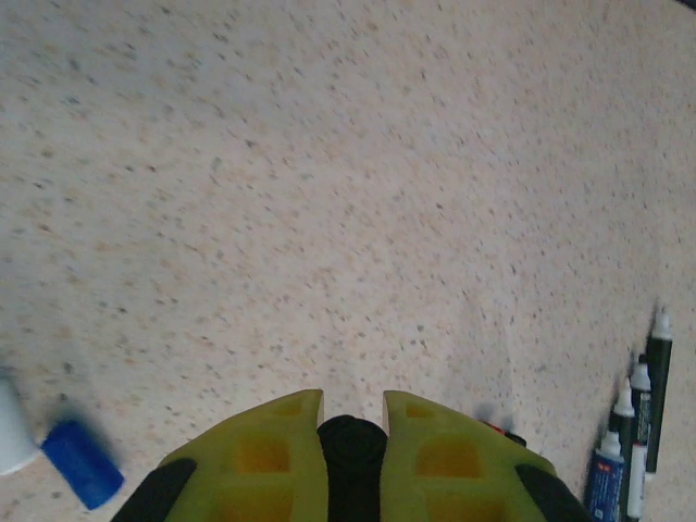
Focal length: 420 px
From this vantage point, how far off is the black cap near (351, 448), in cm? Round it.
roughly 8 centimeters
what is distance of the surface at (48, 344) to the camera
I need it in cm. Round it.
roughly 16 centimeters
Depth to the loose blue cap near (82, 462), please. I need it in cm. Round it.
roughly 16 centimeters
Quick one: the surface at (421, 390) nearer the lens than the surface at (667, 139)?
yes
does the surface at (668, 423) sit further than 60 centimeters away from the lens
no
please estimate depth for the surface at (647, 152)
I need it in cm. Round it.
roughly 32 centimeters
